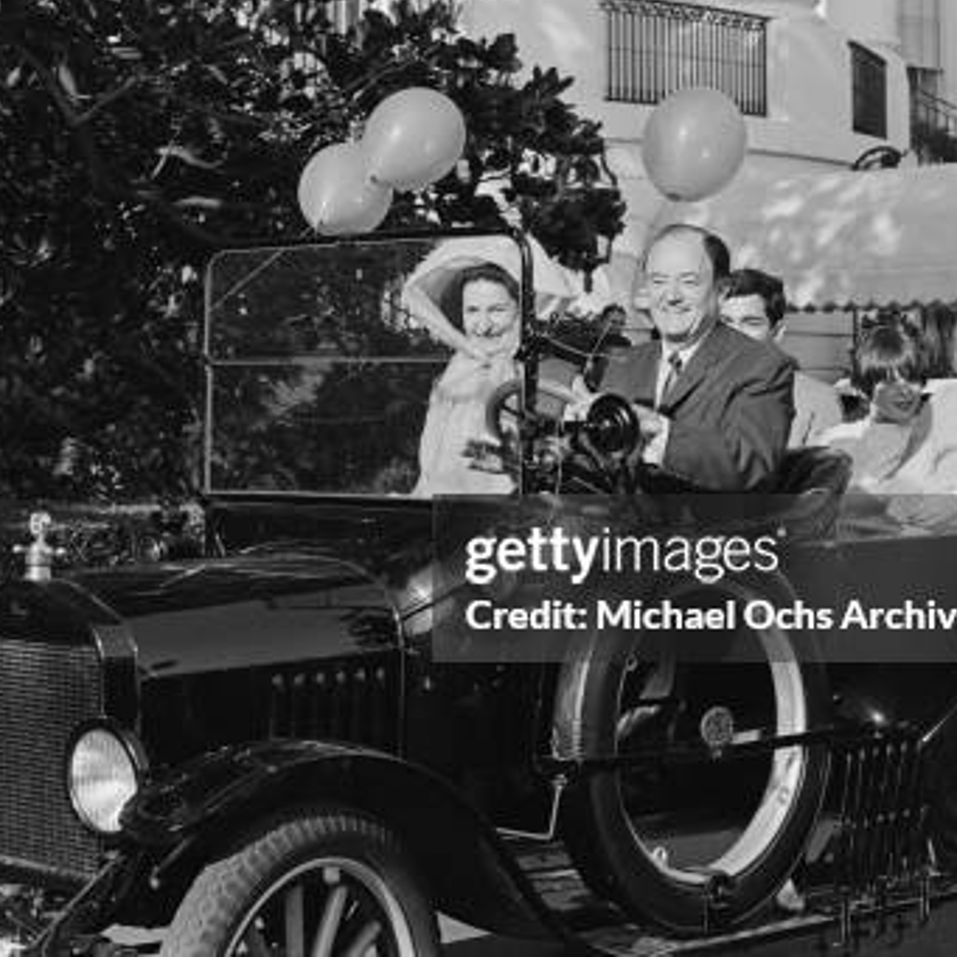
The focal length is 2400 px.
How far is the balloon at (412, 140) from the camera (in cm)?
678.5
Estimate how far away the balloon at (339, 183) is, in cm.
671.5
